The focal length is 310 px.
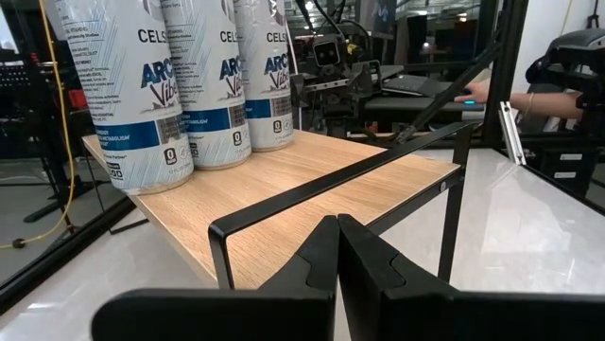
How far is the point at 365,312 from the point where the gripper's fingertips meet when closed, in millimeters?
42

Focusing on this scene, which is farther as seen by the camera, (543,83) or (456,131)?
(543,83)

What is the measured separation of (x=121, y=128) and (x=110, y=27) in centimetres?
5.9

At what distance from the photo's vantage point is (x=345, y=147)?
291mm

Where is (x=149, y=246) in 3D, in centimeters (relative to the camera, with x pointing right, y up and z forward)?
(-21.9, -10.3, 42.9)

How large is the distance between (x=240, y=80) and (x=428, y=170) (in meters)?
0.17

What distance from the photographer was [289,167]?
251 millimetres

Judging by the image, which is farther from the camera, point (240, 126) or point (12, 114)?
point (12, 114)

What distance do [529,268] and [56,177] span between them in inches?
121.18

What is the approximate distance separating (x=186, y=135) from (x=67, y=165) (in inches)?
115.98

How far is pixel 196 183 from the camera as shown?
23.0 centimetres

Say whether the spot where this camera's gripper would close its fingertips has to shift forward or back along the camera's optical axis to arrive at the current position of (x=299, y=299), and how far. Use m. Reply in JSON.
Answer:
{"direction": "back", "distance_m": 0.075}

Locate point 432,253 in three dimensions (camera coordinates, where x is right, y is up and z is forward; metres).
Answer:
(0.158, -0.099, 0.378)

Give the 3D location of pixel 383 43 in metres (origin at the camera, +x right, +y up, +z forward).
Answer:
(0.324, 0.541, 1.264)

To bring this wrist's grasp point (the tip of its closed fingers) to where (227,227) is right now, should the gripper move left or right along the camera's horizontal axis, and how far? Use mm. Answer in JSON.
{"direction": "left", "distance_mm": 38}

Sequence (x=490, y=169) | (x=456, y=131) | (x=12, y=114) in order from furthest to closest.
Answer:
(x=12, y=114), (x=490, y=169), (x=456, y=131)

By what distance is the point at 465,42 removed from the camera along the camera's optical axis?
340.2 centimetres

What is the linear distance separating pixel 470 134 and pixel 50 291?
0.47 meters

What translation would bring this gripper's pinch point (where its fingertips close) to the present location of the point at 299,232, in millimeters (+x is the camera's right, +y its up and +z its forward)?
(-13, -12, 52)

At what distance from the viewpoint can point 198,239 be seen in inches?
6.23

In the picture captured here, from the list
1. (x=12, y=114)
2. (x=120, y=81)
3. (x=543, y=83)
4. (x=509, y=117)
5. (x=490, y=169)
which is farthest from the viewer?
(x=12, y=114)

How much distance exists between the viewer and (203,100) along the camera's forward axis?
9.10 inches

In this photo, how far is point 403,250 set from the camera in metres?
0.39

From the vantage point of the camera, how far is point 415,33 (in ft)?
11.86

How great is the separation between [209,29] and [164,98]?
60 millimetres

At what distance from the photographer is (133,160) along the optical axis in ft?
0.67

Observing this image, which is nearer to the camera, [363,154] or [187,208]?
[187,208]
